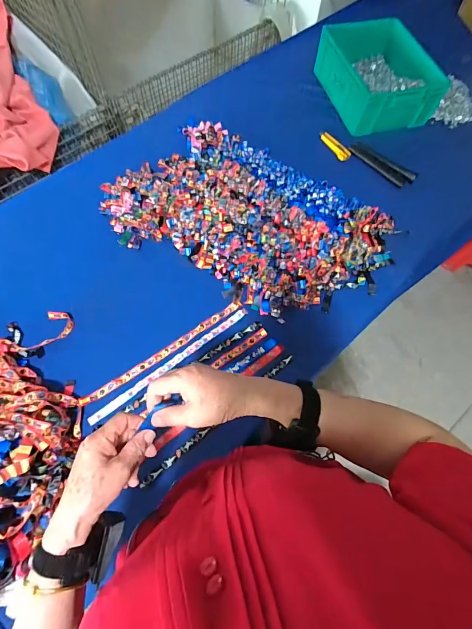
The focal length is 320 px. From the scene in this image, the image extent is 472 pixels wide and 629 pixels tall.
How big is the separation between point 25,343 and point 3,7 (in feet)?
6.239

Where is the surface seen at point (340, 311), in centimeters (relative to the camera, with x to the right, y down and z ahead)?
(28.1, -0.7, 87.3)

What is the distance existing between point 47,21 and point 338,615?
2144 millimetres

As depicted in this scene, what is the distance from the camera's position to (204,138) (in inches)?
42.99

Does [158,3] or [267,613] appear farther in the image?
[158,3]

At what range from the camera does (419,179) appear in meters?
0.998

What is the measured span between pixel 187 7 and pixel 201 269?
6.709ft

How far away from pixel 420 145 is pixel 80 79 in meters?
1.549

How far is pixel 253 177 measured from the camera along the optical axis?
1023 millimetres

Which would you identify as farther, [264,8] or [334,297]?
[264,8]

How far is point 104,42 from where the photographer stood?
1.889 meters

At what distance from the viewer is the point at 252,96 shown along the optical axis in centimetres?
124.6

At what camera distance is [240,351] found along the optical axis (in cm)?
81.7

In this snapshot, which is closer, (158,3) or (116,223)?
(116,223)

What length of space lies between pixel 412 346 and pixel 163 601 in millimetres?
1609

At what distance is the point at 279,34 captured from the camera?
1.876 metres

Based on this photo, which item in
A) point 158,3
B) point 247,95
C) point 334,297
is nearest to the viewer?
point 334,297

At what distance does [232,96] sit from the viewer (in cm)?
124.2

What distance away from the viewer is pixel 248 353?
2.670ft

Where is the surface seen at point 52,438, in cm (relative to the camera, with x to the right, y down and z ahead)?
(-37.8, 25.5, 66.7)

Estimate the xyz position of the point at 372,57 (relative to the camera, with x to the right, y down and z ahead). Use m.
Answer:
(0.522, -0.986, 1.240)

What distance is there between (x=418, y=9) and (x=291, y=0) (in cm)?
77.8

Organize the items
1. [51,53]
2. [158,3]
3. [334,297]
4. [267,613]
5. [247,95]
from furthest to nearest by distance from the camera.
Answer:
1. [158,3]
2. [51,53]
3. [247,95]
4. [334,297]
5. [267,613]
